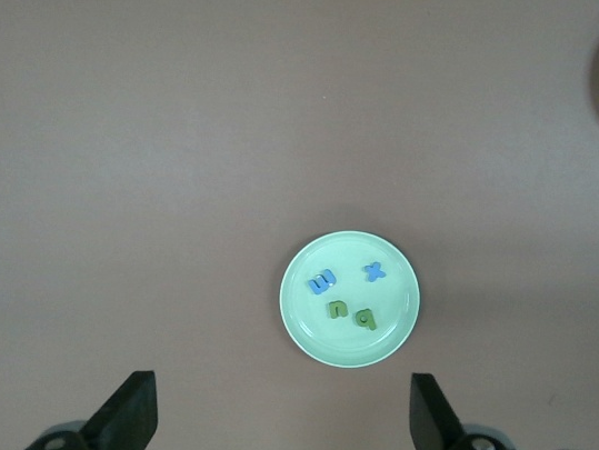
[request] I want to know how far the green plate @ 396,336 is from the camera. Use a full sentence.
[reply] The green plate @ 396,336 lies at roughly 62.3 cm from the camera.
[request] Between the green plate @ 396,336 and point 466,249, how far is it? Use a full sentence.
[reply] The vector from point 466,249 to the green plate @ 396,336 has a length of 16.4 cm.
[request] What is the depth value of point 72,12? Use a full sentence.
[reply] The range from the camera to point 72,12 is 62.2 cm.
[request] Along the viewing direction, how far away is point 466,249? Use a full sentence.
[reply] In this image, the depth of point 466,249 is roughly 62.8 cm.
